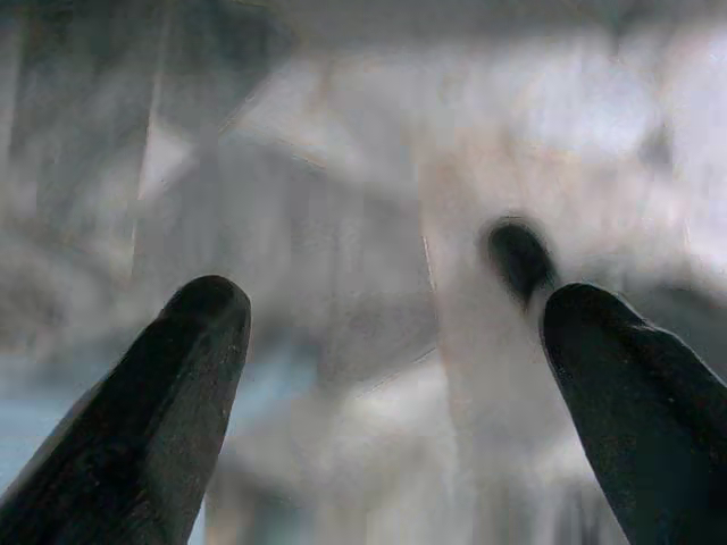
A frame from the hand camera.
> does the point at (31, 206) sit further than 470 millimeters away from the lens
Yes.
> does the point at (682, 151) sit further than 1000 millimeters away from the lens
No.
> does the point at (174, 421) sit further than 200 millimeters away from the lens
No.
